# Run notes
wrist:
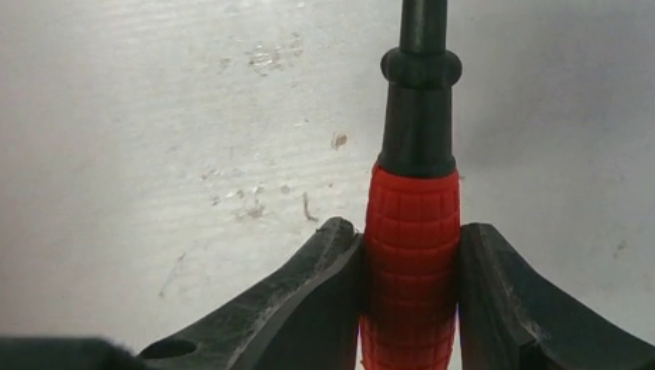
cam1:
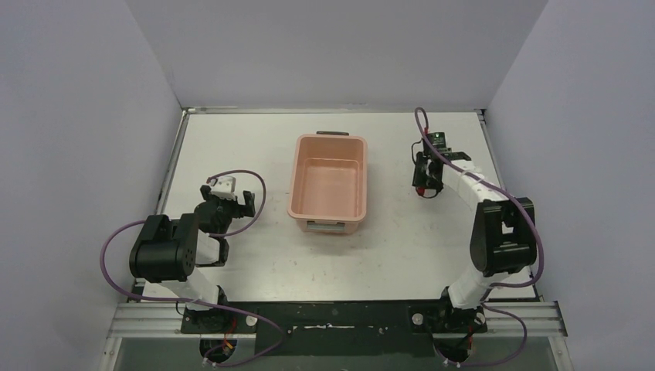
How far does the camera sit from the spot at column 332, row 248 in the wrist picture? about 0.122m
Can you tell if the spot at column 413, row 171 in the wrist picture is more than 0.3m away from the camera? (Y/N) N
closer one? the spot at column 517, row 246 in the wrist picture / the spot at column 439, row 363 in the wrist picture the spot at column 439, row 363 in the wrist picture
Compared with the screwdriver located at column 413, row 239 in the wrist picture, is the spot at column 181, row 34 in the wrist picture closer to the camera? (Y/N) N
